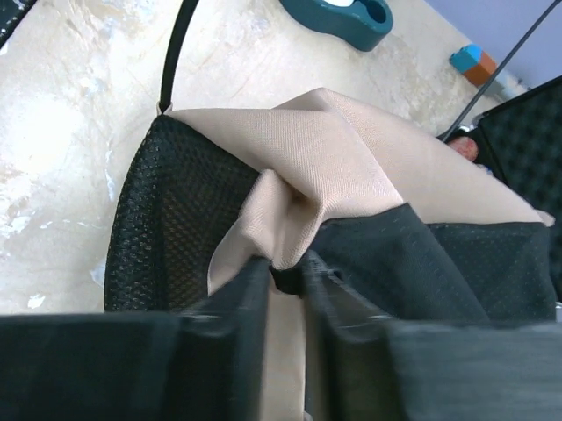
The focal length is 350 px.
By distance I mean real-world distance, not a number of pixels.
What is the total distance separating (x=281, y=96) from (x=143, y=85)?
0.145 m

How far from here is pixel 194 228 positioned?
17.6cm

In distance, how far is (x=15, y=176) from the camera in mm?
261

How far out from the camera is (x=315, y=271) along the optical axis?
11.3 centimetres

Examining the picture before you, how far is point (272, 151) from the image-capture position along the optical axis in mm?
138

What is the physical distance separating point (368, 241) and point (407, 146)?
4.07 inches

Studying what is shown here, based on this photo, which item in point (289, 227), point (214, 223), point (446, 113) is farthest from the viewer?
point (446, 113)

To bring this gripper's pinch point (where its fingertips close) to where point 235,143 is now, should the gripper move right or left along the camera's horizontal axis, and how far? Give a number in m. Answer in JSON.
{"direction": "left", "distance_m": 0.021}

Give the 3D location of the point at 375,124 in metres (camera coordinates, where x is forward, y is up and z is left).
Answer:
(0.205, 0.055, -0.052)

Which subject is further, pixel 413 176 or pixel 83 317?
pixel 413 176

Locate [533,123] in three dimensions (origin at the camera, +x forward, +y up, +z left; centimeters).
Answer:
(44.3, 12.0, -31.8)

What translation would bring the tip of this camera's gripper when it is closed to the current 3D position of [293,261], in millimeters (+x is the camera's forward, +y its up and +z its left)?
(-22, 1, -4)

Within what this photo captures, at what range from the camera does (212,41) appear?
1.184 feet

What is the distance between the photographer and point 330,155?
141 millimetres

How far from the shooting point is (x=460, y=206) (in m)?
0.247

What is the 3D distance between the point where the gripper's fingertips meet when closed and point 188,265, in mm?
60

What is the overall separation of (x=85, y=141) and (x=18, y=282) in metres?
0.121

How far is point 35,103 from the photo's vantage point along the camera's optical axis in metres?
0.277

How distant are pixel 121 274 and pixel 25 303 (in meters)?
0.134

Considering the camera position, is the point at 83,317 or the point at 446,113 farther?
the point at 446,113

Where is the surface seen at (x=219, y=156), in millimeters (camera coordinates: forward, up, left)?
(166, 29, 33)

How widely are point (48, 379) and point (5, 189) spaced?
29.8 centimetres

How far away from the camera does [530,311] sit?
0.261 metres

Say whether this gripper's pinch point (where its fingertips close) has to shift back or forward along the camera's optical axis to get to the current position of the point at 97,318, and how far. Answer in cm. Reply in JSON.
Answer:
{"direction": "back", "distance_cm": 11.5}

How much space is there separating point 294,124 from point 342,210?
0.042 m

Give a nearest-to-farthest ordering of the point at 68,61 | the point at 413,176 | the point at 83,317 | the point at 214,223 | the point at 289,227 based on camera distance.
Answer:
the point at 83,317, the point at 289,227, the point at 214,223, the point at 413,176, the point at 68,61

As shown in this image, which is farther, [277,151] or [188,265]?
[188,265]
